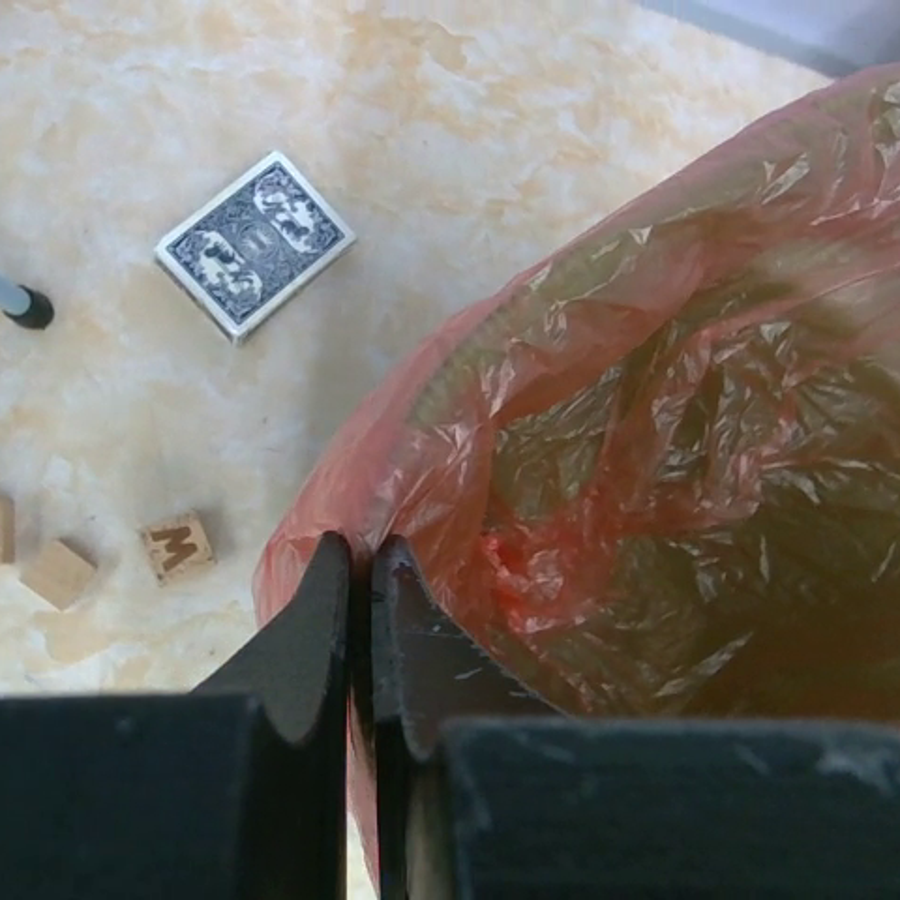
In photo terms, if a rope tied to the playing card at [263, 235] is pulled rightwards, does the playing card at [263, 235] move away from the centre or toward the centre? Toward the centre.
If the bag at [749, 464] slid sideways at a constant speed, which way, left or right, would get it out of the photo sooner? Right.
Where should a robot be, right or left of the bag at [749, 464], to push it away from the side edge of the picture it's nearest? Right.
